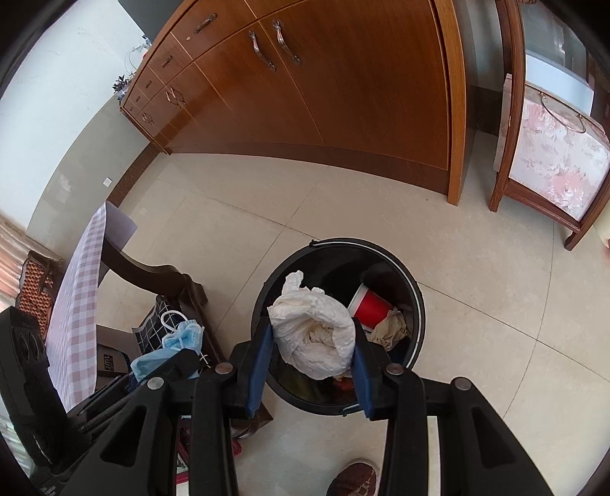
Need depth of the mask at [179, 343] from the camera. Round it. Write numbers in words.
fifteen centimetres

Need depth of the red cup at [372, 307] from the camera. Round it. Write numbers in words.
thirty-eight centimetres

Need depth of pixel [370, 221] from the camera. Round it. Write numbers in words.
sixty-two centimetres

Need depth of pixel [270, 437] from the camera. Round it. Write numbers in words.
forty-six centimetres

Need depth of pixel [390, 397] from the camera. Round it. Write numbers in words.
six centimetres

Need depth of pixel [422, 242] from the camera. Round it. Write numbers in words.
fifty-three centimetres

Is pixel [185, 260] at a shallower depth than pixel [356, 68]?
no

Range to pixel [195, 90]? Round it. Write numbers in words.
sixty-nine centimetres

